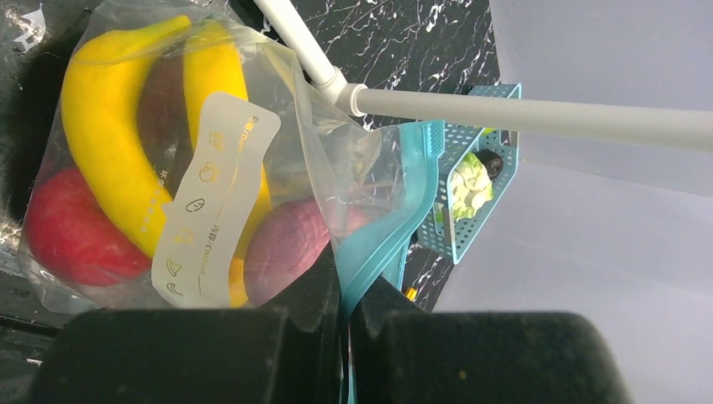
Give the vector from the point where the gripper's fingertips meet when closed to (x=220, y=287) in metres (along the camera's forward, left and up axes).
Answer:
(0.031, 0.062, -0.023)

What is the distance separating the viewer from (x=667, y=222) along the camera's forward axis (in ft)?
2.58

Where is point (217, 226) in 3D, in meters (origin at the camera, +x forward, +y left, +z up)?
(0.183, 0.067, -0.011)

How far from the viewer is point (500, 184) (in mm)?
758

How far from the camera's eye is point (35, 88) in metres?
0.22

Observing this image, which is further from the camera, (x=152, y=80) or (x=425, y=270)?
(x=425, y=270)

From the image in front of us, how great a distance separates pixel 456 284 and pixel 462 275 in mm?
26

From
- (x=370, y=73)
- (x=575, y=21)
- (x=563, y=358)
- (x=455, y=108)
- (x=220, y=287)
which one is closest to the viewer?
(x=563, y=358)

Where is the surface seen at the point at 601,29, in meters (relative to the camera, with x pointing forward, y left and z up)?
(0.606, -0.425, 0.298)

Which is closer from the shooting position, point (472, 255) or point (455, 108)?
point (455, 108)

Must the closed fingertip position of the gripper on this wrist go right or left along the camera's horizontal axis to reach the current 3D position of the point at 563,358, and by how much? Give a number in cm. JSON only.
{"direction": "right", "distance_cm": 2.0}

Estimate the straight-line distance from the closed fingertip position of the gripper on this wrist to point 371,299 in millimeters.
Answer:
65

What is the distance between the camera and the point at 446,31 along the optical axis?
0.57 m

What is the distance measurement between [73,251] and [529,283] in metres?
0.88

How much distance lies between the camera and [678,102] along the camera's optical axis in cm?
64.4

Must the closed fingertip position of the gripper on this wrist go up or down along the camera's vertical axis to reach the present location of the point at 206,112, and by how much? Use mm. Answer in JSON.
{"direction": "up", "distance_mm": 67}

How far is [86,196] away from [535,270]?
891 millimetres

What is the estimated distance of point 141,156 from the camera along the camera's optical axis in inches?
7.58

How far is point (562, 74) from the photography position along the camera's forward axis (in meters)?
0.72

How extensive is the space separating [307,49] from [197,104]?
0.581ft

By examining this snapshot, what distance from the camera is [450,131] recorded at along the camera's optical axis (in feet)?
1.95

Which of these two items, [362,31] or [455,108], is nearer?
[455,108]

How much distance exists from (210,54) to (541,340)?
220 millimetres

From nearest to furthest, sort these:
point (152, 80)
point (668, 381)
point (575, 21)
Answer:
point (152, 80)
point (575, 21)
point (668, 381)

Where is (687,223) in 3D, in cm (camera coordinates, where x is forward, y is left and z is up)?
(77.3, -72.7, -3.8)

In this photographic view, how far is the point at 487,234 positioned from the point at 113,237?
2.941 feet

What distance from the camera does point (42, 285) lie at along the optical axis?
24.4 cm
